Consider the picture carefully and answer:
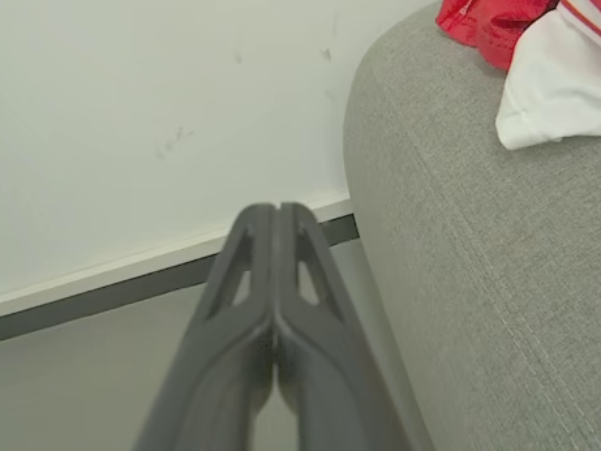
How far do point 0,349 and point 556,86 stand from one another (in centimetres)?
77.8

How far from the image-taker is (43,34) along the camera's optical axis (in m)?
0.62

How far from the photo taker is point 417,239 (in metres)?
0.36

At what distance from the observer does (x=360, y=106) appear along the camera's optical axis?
0.49 m

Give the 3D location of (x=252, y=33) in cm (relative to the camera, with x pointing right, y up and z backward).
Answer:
(-5.0, 19.6, -63.6)

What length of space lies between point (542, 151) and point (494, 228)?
1.82 inches

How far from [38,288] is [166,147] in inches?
10.29

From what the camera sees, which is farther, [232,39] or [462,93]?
[232,39]

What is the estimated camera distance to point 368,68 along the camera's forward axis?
49.4 cm

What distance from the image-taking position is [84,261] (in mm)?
778

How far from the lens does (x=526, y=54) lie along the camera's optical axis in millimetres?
324

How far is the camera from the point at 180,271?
2.617ft

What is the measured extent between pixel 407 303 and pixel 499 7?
0.592 feet

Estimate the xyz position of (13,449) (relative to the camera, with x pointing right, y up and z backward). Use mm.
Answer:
(-324, -252, -709)

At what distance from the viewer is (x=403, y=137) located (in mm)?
405

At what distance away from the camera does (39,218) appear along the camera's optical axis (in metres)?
0.74

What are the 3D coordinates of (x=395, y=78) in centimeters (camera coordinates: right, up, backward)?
(6.7, 10.4, -44.5)

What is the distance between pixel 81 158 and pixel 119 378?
10.32 inches
